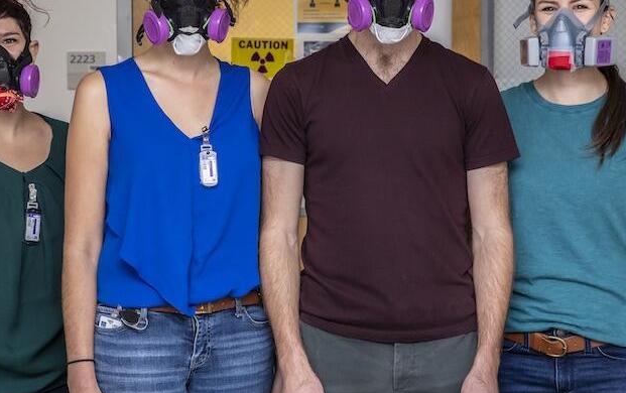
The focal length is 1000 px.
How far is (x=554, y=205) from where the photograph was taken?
1.93 meters

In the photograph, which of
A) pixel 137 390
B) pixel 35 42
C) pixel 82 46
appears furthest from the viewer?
pixel 82 46

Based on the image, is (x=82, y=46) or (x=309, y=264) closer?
(x=309, y=264)

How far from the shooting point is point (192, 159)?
1.83 metres

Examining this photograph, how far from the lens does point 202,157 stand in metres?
1.83

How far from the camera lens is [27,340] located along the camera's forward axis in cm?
203

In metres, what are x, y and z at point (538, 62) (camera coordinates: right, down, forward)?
(0.45, -0.27, 1.99)

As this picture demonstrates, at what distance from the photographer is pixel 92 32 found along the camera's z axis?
3659mm

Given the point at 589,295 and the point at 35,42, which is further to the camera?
the point at 35,42

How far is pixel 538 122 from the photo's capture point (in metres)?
1.99

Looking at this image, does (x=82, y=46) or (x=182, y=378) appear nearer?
(x=182, y=378)

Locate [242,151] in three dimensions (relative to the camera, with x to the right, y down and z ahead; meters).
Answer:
(-0.13, -0.08, 1.87)

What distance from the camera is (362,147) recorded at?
1811 millimetres

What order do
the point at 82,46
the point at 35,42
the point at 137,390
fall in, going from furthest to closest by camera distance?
1. the point at 82,46
2. the point at 35,42
3. the point at 137,390

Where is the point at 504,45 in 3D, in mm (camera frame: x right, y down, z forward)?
(697, -548, 3628)

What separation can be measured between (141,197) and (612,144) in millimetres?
897

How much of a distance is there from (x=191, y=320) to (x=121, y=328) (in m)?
0.12

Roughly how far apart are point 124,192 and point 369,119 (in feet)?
1.53

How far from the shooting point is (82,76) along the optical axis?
3649mm

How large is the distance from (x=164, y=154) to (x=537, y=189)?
72cm

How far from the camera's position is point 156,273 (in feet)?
5.86

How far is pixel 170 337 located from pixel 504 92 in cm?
88

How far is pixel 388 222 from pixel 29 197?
0.77 meters
